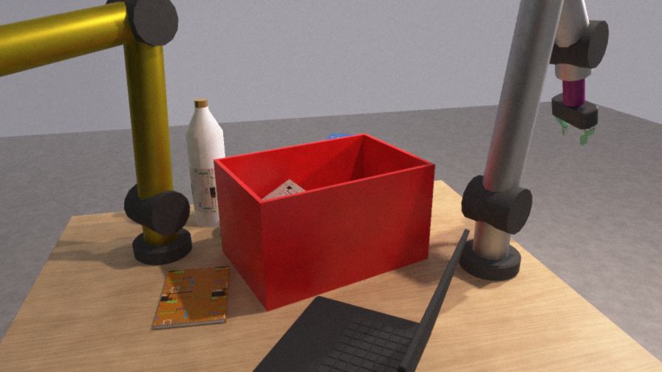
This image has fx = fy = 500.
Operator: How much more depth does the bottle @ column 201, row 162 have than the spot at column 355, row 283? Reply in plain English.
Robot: 0.171 meters more distance.
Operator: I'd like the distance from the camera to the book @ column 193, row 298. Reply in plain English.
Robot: It's roughly 0.946 meters from the lens.
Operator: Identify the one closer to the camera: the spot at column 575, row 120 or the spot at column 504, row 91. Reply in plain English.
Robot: The closer one is the spot at column 504, row 91.
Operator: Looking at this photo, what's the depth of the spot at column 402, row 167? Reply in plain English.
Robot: Approximately 1.099 meters.
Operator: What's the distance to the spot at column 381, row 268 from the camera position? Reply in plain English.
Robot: That's 1.032 meters.
